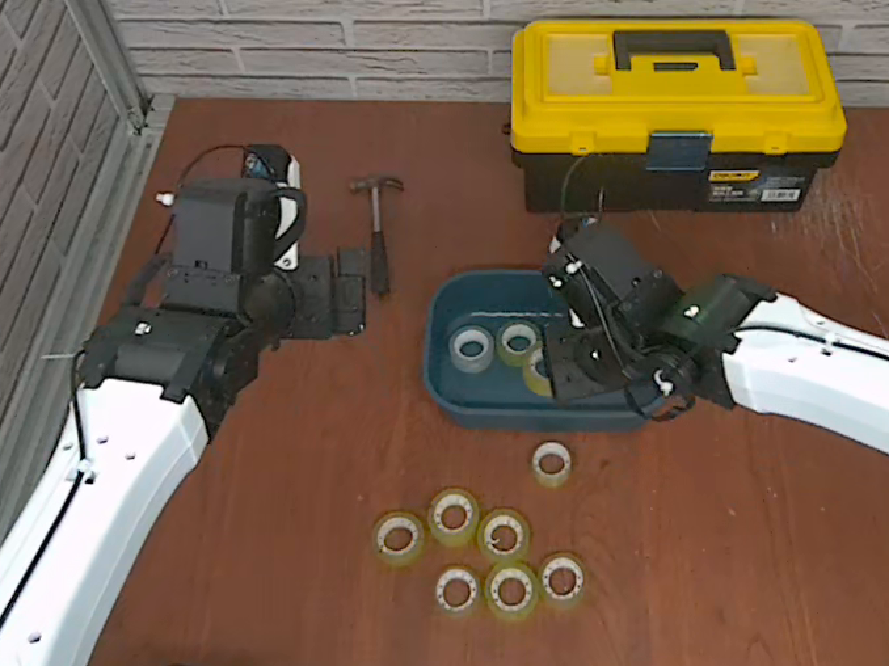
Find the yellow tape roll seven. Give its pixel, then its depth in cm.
(455, 589), 84.8 cm
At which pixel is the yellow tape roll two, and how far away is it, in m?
(396, 538), 0.875 m
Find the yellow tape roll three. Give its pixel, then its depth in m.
(455, 514), 0.889 m
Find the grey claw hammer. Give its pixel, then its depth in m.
(371, 185), 1.129 m
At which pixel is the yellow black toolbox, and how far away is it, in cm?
(606, 114), 100.5 cm
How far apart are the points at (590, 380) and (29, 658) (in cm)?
44.2
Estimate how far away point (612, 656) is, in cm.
82.2
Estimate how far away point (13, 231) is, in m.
0.99
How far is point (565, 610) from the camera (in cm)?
84.2
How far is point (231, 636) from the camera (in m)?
0.83
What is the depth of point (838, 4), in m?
1.15
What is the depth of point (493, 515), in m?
0.88
